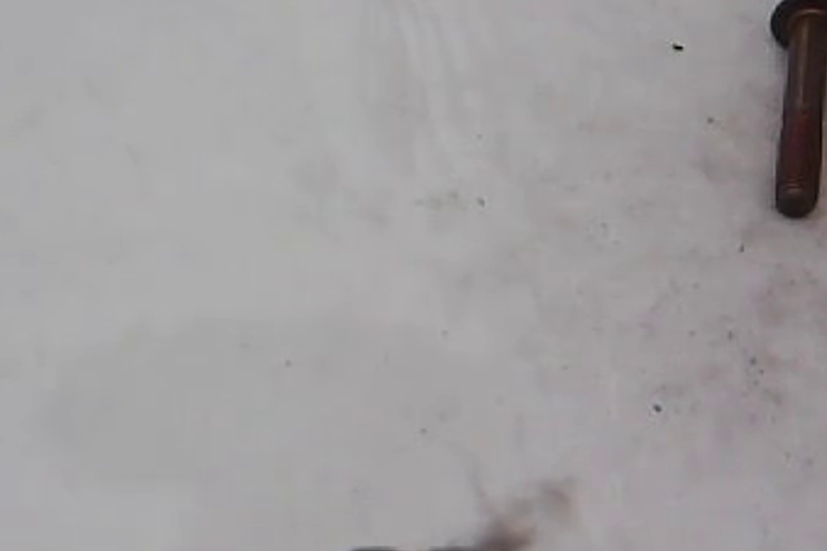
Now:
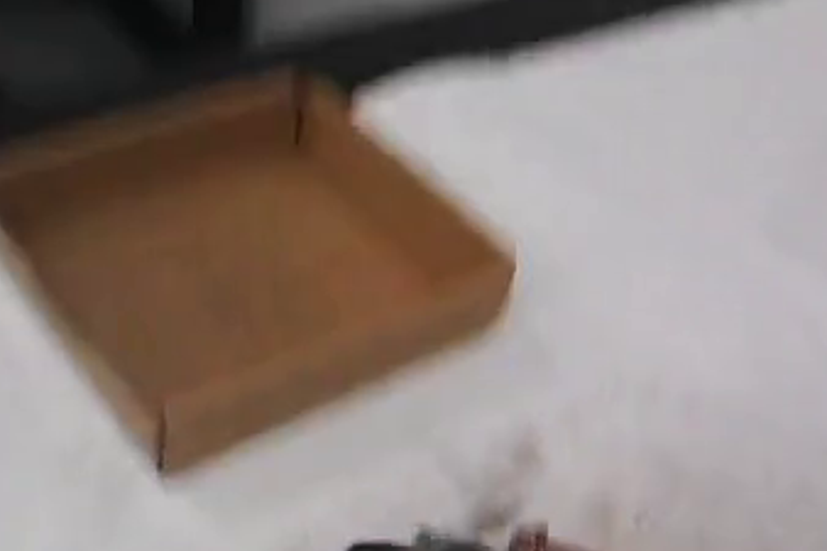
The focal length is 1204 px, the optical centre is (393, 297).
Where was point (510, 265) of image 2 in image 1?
out of view
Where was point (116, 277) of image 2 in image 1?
out of view
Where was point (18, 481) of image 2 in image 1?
out of view
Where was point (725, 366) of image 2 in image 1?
out of view
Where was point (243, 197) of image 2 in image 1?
out of view
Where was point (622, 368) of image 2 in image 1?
out of view
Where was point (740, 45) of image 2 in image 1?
out of view
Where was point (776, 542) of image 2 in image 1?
out of view
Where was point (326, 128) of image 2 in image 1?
out of view
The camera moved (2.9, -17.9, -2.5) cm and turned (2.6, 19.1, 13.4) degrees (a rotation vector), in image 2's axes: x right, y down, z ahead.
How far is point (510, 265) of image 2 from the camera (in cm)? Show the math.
In image 1: out of view, so can't triangulate
Estimated depth ≈ 45.4 cm
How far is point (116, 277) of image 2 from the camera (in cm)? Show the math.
In image 1: out of view, so can't triangulate
Estimated depth ≈ 47.7 cm
